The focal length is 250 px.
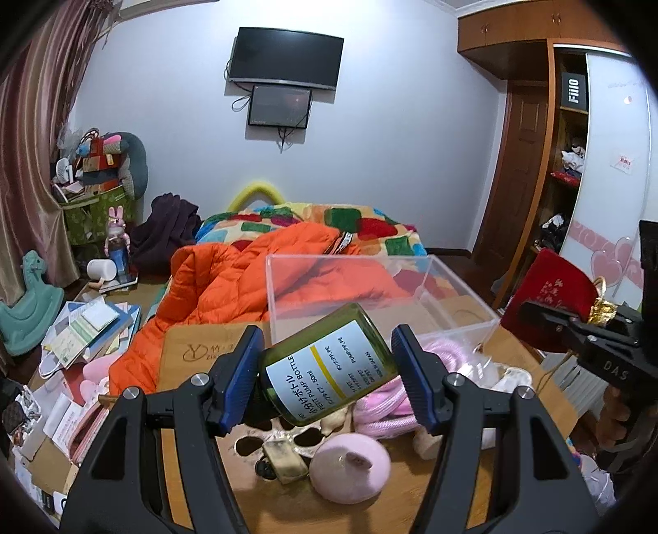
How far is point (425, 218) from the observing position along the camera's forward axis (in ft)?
7.28

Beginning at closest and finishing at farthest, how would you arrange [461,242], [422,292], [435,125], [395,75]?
1. [422,292]
2. [395,75]
3. [435,125]
4. [461,242]

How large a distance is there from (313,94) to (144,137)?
1243 mm

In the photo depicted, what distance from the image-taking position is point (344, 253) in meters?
0.51

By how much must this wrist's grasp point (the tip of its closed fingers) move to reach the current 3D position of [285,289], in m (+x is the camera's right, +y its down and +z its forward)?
(-0.059, -0.002, 0.207)

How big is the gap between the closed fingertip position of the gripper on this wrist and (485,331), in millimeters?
223

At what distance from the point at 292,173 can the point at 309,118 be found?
0.43m

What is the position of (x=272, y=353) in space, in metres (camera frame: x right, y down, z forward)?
(-0.024, 0.037, 0.101)

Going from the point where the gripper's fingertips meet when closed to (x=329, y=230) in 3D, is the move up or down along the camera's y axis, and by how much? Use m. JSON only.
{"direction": "up", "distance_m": 0.108}

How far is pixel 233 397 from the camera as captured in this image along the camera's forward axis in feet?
0.24

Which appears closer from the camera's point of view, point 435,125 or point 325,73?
point 325,73

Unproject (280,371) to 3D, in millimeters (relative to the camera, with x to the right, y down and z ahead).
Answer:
(-19, 42, 92)

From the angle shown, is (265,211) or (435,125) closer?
(265,211)

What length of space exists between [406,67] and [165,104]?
1.81 m

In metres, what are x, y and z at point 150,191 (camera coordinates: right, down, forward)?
(-1.298, -0.541, 1.443)

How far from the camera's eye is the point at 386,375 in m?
0.09

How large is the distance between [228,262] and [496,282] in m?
2.11

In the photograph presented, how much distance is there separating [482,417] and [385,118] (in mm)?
2027

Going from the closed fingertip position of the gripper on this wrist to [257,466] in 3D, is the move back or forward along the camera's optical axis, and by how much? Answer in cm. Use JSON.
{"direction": "forward", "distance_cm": 2.2}

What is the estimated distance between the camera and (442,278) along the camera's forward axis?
0.35m

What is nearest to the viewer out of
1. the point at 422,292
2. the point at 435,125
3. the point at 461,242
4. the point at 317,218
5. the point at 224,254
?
the point at 422,292

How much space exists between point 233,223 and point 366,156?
4.282 ft

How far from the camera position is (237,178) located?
1627 mm

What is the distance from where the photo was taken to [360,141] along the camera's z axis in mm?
1722

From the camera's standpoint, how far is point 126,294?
69.4 centimetres

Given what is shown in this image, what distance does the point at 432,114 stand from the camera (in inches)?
67.54
